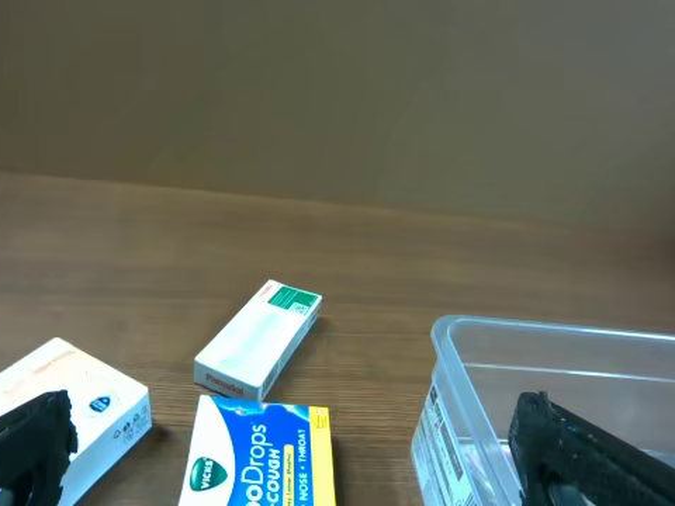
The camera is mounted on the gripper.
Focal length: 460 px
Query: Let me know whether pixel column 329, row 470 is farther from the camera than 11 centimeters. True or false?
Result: true
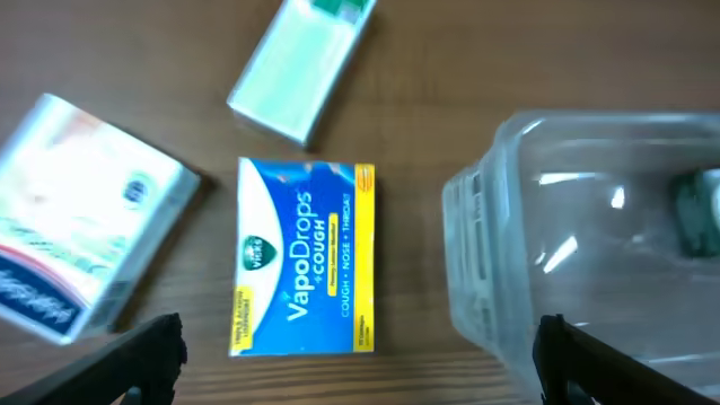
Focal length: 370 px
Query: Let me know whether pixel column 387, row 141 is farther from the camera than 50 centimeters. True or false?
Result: false
